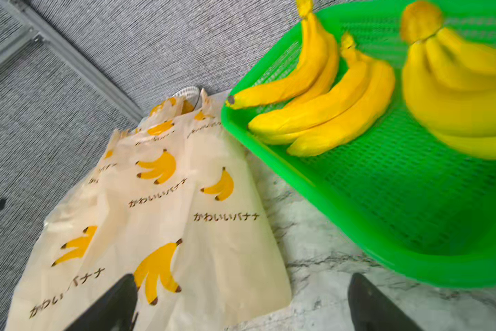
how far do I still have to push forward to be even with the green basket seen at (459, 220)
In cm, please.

Around 11.3 cm to go.

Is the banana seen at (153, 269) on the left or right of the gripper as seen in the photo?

I'd say left.

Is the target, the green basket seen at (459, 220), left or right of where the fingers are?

Looks like right.

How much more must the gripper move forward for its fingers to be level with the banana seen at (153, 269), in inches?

Close to 4.8 in.

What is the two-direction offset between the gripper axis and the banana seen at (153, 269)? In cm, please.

It's 10.4 cm left and 13.7 cm down in the gripper's frame.

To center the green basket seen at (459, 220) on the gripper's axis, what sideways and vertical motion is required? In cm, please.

You'd move 20.7 cm right and 6.2 cm down.

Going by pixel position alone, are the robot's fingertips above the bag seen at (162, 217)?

No.

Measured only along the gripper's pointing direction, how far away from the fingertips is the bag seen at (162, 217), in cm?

The bag seen at (162, 217): 18.5 cm.

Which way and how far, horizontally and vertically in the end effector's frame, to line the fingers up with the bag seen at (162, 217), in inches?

To center the bag seen at (162, 217) on the tool axis, the gripper moves 4.4 in left and 4.7 in down.

